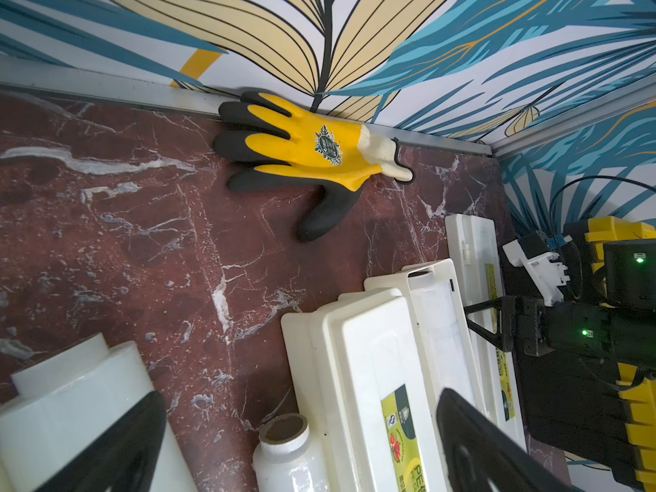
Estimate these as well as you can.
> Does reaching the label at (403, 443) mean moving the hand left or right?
Right.
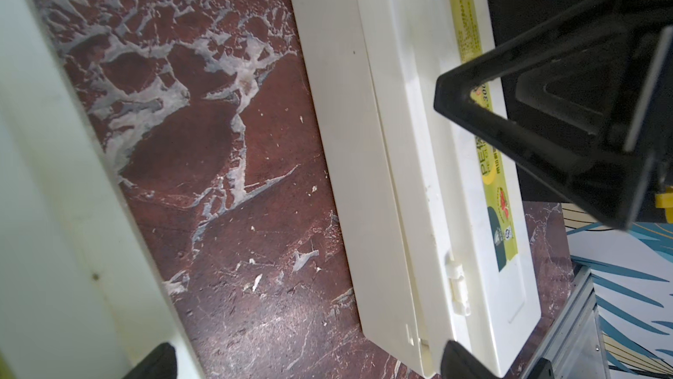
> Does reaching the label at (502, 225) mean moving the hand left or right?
Right.
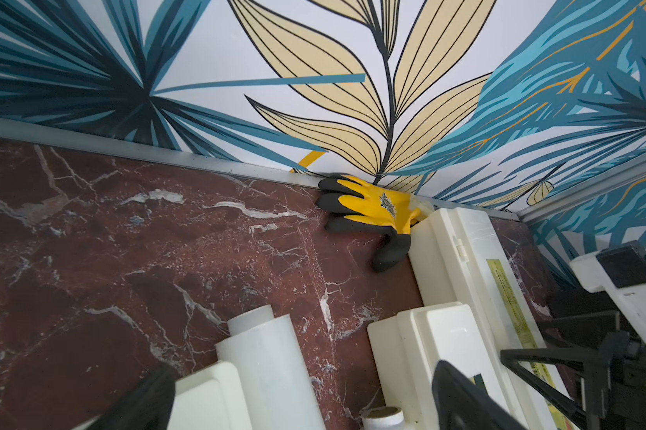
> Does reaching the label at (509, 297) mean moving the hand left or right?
Right.
